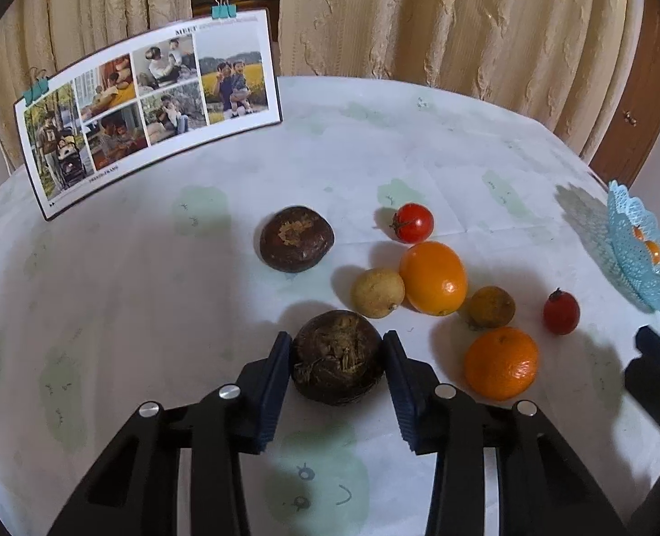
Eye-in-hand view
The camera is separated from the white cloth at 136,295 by 141 millimeters.
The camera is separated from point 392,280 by 132 millimeters.
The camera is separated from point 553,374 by 124 millimeters.
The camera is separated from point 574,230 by 212 millimeters.
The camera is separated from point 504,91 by 592 millimeters.
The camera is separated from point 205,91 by 218 millimeters.
